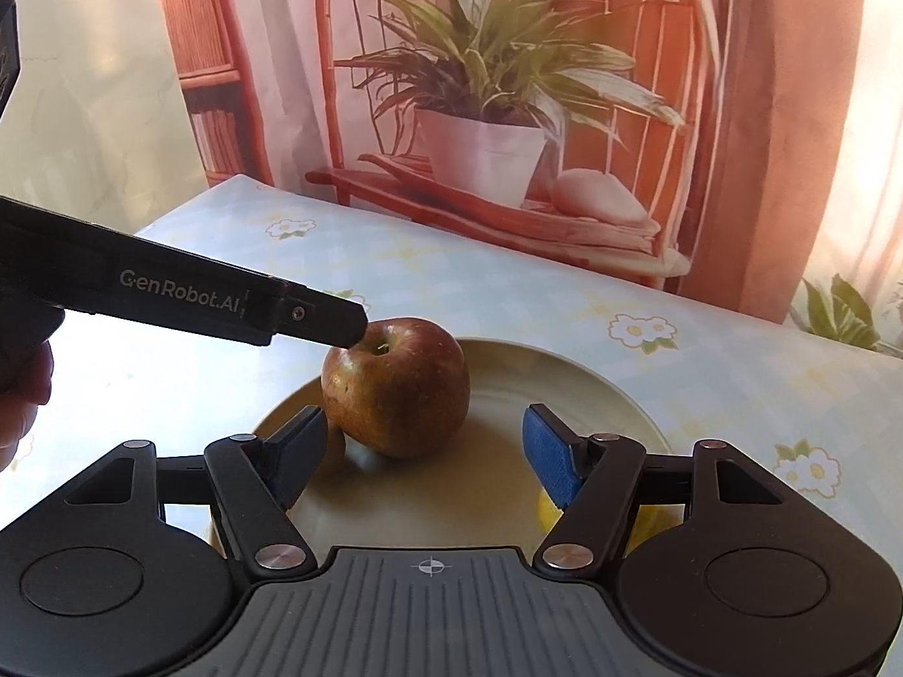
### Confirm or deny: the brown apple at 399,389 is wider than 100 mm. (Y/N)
N

